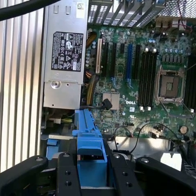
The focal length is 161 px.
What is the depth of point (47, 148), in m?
0.29
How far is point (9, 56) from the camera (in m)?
0.44
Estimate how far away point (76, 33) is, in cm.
27.0
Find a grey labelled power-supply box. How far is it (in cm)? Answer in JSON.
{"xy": [65, 52], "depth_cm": 27.2}
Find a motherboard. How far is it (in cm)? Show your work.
Position in the image: (149, 81)
Endpoints: (144, 123), (146, 28)
Size in pixels = sqrt((146 - 144)^2 + (123 - 28)^2) = 95 px
Physical size ≈ 25.3 cm
Depth = focal length * physical size / size in pixels = 161 * 25.3 / 95 = 42.9 cm
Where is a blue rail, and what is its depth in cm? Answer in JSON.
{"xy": [87, 143], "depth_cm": 11.8}
